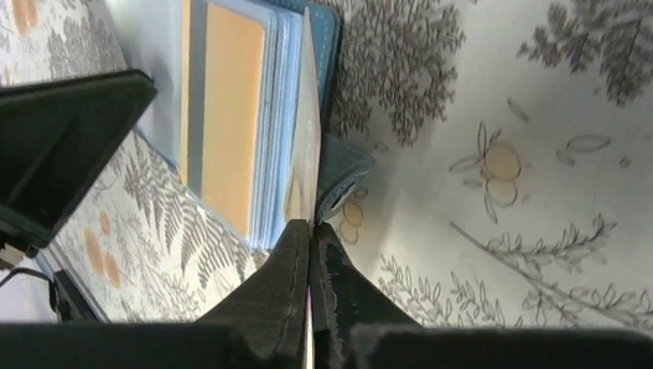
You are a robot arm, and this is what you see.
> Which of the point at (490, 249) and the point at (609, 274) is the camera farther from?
the point at (490, 249)
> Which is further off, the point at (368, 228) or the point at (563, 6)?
the point at (368, 228)
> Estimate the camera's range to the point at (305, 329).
3.4 inches
